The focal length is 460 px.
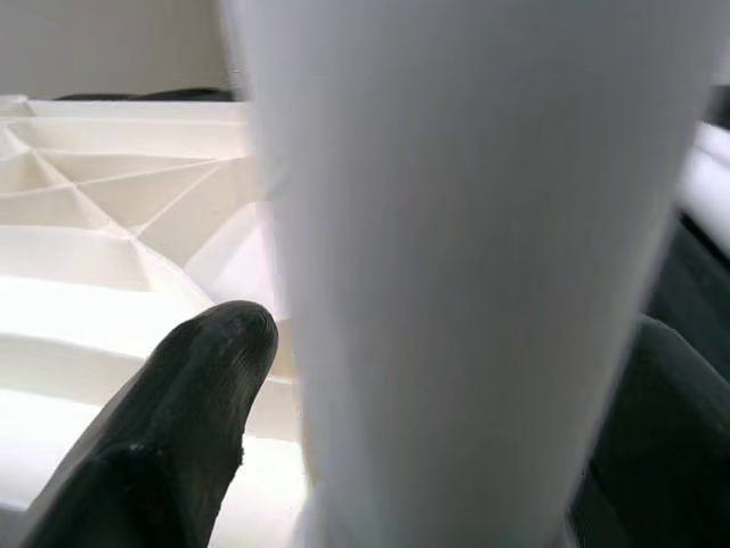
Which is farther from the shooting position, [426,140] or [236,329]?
[236,329]

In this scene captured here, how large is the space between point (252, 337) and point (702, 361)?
70 mm

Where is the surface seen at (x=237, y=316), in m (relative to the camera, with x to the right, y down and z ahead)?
(-0.023, 0.009, 0.083)

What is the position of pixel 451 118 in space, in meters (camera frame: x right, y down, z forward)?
(0.009, -0.016, 0.050)

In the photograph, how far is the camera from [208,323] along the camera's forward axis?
0.08 meters

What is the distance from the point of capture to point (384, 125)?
0.05 metres

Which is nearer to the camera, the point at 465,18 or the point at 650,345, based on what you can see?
the point at 465,18

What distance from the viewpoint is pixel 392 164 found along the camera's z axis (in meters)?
0.05

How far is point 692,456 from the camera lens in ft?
0.20

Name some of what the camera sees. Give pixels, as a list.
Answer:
- leg [456,252]

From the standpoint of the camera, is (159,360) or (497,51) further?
(159,360)

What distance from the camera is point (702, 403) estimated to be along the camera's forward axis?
0.199 ft

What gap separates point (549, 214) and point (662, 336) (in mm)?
32

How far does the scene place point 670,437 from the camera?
0.07 meters

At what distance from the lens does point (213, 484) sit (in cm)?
6.7

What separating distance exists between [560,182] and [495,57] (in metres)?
0.02

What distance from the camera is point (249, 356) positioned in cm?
8.0
